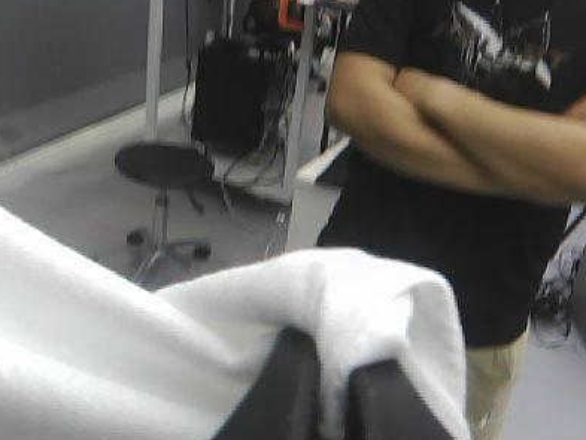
**distance camera point (91, 46)
Options: 11.29 metres | 19.82 metres | 3.66 metres | 6.43 metres**
3.66 metres

**Does point (52, 173) sit beyond the 2 metres mark from the camera?
Options: No | Yes**
Yes

**What is the depth value of point (561, 351)?
Options: 1.21 metres | 2.52 metres**
2.52 metres

**Please report the distance between the lens and point (479, 44).
Options: 0.91 metres | 1.72 metres**
0.91 metres

**Point (103, 14) is further than point (518, 296) by how much?
Options: 2.58 metres | 0.91 metres | 1.53 metres**
2.58 metres

**Estimate the distance that separates point (561, 351) and point (52, 173).
Options: 2.24 metres | 4.58 metres | 9.40 metres**
2.24 metres

**Please estimate how far point (479, 44) lies from point (103, 14).
Options: 5.39 metres | 3.08 metres**
3.08 metres

**What distance separates point (94, 134) from the camera?
Options: 1.21 metres | 0.69 metres | 2.14 metres | 3.77 metres**
3.77 metres

